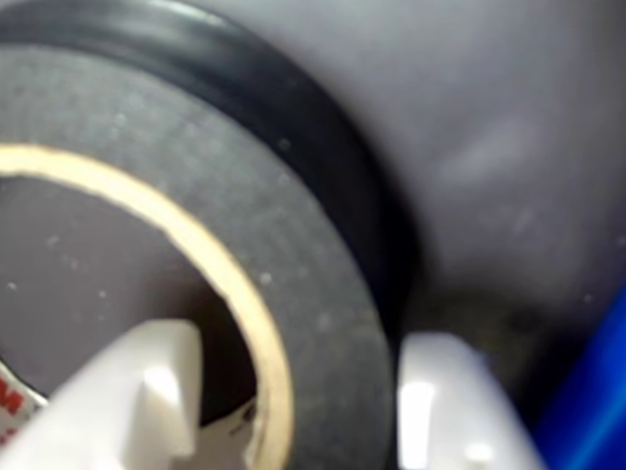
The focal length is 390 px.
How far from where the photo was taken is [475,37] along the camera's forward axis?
0.104 m

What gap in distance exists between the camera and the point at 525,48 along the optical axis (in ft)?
0.337

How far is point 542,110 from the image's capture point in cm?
10.5

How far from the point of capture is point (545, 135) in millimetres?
107

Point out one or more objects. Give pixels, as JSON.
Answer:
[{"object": "black tape roll", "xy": [158, 273]}]

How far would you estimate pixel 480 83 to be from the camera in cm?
10.6
